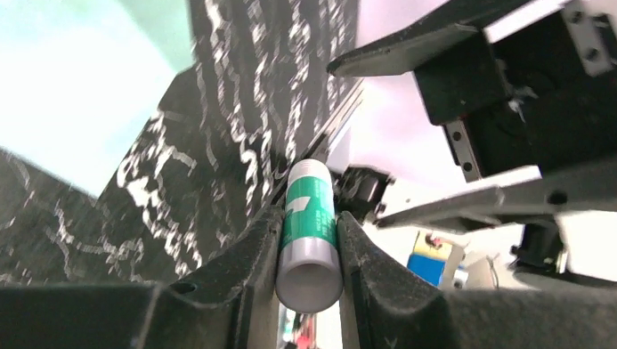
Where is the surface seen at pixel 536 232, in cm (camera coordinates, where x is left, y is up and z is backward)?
(-29.8, -7.6, -49.7)

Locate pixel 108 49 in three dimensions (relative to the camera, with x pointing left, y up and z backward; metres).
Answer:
(0.128, 0.080, -0.244)

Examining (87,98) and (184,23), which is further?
(184,23)

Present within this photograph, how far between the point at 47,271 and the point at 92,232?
0.120 ft

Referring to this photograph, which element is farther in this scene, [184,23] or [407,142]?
[407,142]

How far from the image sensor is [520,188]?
0.18 meters

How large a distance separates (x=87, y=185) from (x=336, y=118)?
0.55 m

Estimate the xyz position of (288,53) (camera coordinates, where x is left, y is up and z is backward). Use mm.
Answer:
(26, 152, -482)

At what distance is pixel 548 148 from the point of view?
193 mm

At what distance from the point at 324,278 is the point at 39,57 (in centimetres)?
20.2

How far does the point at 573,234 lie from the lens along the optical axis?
0.40m

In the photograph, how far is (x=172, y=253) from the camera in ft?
1.25

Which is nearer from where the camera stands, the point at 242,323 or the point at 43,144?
the point at 242,323

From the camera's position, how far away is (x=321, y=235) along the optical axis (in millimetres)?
120

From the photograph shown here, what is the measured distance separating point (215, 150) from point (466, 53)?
263 millimetres

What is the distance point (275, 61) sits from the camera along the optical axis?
18.01 inches

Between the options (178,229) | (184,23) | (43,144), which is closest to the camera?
(43,144)

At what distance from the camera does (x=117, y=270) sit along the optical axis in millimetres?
317

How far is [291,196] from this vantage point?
0.492 ft

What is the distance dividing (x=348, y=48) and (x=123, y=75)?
0.50 metres

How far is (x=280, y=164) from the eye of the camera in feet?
1.85

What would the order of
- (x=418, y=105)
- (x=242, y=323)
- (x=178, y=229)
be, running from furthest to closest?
(x=418, y=105)
(x=178, y=229)
(x=242, y=323)

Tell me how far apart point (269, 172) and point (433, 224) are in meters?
0.35
